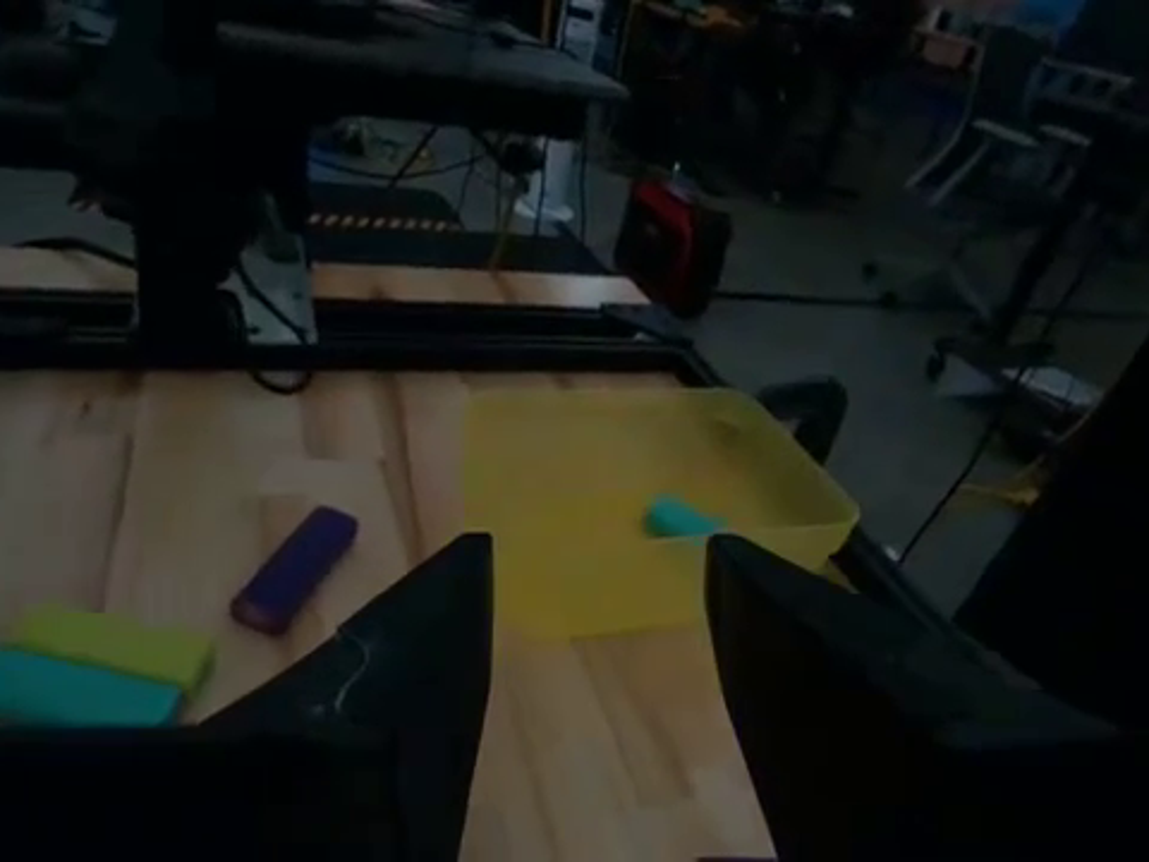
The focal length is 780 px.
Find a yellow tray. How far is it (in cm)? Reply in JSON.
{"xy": [578, 453], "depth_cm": 46.1}
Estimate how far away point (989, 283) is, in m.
3.271
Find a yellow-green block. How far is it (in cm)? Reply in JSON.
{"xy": [108, 642], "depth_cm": 30.7}
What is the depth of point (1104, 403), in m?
1.335
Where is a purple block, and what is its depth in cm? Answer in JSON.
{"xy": [286, 583], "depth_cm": 35.3}
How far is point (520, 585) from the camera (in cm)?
34.3
